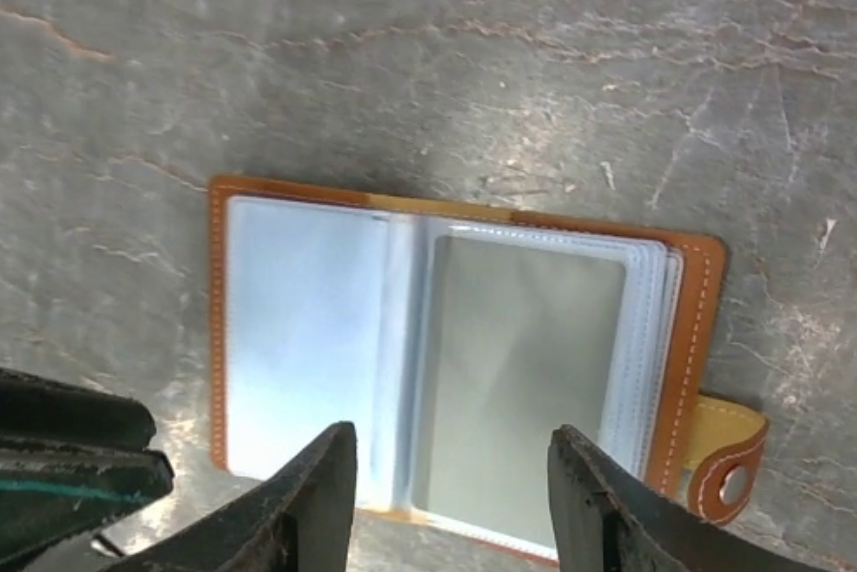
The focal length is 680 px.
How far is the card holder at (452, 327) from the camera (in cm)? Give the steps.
Physical size: about 16.8 cm
Opposite edges: (212, 342), (754, 412)
Size in pixels = sqrt((754 - 212)^2 + (412 - 342)^2) = 547 px
Distance from the camera = focal length * physical size / size in pixels = 680 * 16.8 / 547 = 20.9 cm
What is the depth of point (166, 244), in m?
0.24
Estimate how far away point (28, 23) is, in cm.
24.5
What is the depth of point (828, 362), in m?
0.17
